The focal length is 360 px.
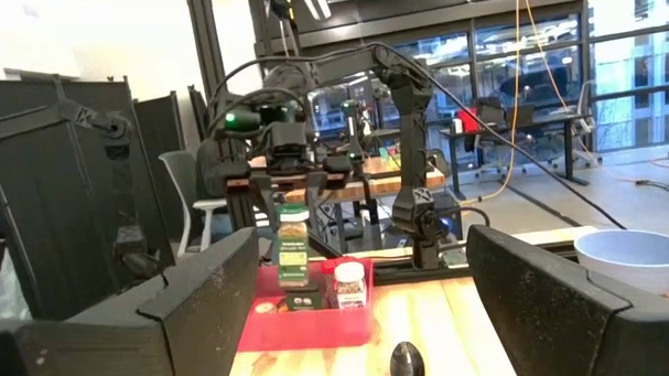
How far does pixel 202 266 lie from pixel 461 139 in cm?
474.7

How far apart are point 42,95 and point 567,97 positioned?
5292 millimetres

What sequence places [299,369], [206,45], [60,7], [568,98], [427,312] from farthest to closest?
[568,98] > [60,7] > [206,45] > [427,312] > [299,369]

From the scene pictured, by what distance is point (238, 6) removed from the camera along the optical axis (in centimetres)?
376.7

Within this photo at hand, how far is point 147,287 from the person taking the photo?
6.9 cm

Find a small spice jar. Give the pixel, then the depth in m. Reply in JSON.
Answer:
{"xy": [347, 286], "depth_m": 0.548}

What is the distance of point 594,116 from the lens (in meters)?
4.364

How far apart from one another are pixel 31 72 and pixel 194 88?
4.439 feet

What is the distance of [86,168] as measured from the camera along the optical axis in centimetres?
288.1

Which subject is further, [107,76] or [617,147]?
[617,147]

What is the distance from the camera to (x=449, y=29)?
4269 mm

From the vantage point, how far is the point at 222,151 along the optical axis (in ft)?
1.741

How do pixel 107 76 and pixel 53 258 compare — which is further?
pixel 107 76

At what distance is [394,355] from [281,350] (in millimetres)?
184

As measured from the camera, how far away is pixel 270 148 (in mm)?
500

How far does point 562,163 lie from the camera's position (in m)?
4.454

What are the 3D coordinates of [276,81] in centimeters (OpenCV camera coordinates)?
(-8.7, -16.0, 53.7)

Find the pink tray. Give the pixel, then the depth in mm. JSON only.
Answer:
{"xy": [317, 319], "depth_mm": 535}

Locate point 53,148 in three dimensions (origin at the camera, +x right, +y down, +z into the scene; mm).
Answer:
(-2052, -290, 2616)
